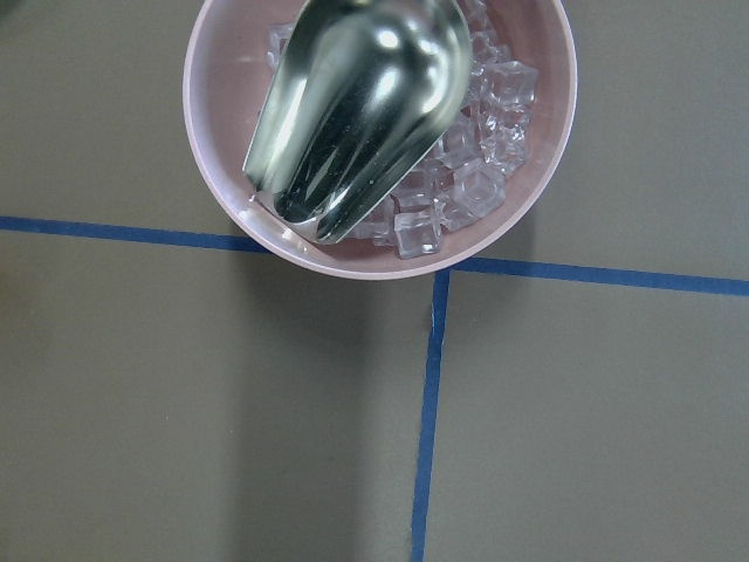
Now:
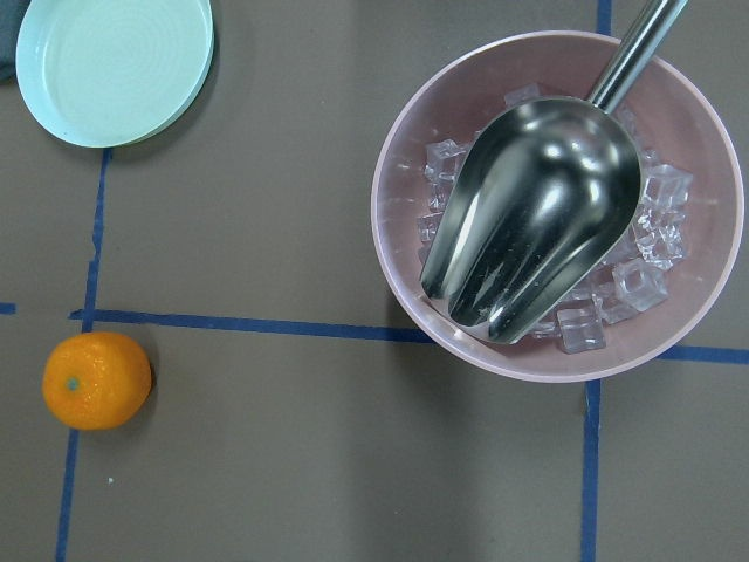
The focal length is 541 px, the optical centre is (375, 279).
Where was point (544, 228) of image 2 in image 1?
[377, 118]
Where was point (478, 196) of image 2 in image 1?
[305, 78]
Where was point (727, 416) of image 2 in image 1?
[568, 333]
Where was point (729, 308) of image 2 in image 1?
[578, 225]
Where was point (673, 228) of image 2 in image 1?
[518, 130]
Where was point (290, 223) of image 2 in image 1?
[129, 117]
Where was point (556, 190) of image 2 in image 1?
[390, 75]
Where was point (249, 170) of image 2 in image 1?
[84, 56]
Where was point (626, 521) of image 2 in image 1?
[463, 438]
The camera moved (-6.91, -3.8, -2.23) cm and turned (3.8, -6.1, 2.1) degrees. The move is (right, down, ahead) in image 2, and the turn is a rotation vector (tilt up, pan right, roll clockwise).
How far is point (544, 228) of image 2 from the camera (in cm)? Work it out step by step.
In image 1: (377, 118)
Lens distortion: small
Without the rotation = (377, 118) rotated by (-3.8, 6.1, -2.1) degrees = (429, 155)
Disparity in x = 429 − 544 = -115 px
Pixels from centre = 429 − 375 = 54 px
Depth = (focal length × move right − pixels from centre × move ahead) / disparity = (541 × (-6.91) − 54 × (-2.23)) / (-115) = (-3738.31 − (-120.42)) / (-115) = -3617.89 / (-115) = 31.5 cm
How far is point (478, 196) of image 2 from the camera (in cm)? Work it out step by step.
In image 1: (305, 78)
Lens distortion: small
Without the rotation = (305, 78) rotated by (-3.8, 6.1, -2.1) degrees = (357, 121)
Disparity in x = 357 − 478 = -121 px
Pixels from centre = 357 − 375 = -18 px
Depth = (focal length × move right − pixels from centre × move ahead) / disparity = (541 × (-6.91) − (-18) × (-2.23)) / (-121) = (-3738.31 − 40.14) / (-121) = -3778.45 / (-121) = 31.2 cm
